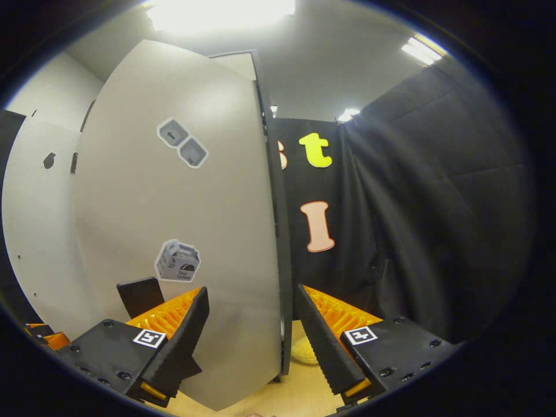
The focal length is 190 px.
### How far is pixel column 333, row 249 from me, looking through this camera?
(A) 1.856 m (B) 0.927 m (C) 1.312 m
B

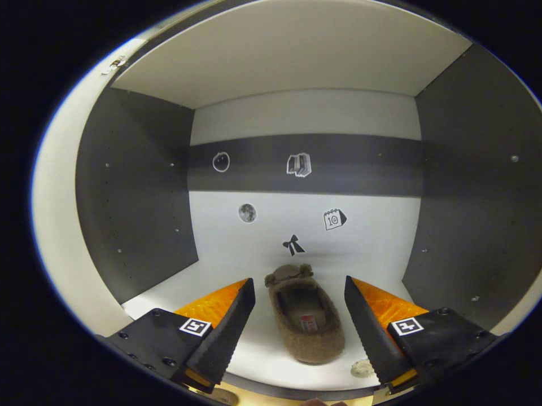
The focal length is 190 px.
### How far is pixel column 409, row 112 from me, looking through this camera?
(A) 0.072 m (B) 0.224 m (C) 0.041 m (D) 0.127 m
B

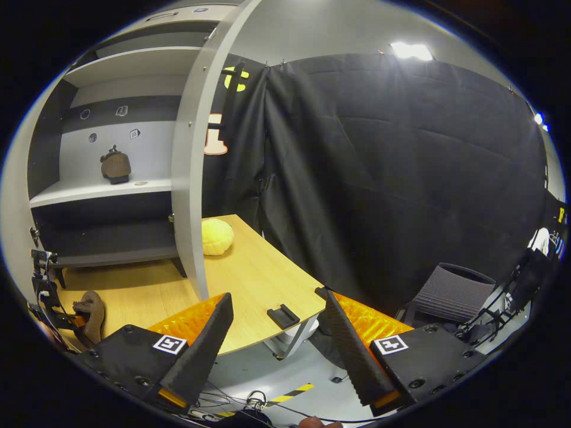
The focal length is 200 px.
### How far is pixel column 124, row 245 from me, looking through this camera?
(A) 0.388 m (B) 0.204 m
A

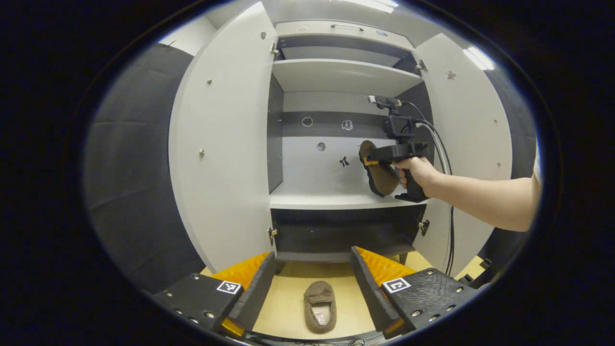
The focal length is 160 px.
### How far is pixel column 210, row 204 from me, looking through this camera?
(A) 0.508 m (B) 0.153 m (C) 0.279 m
B

